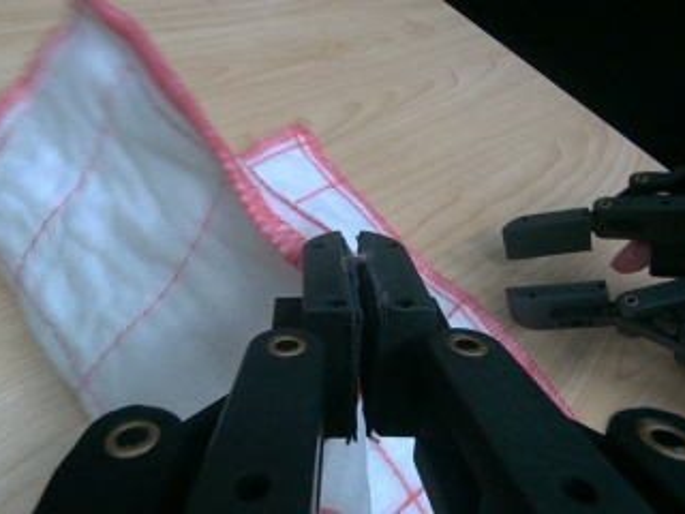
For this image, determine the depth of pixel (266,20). ~13.6 in
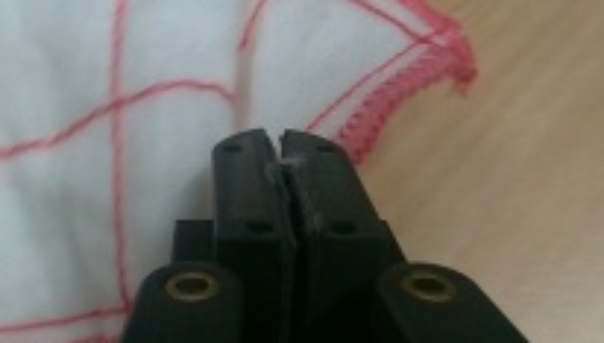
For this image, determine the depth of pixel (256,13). ~6.2 in
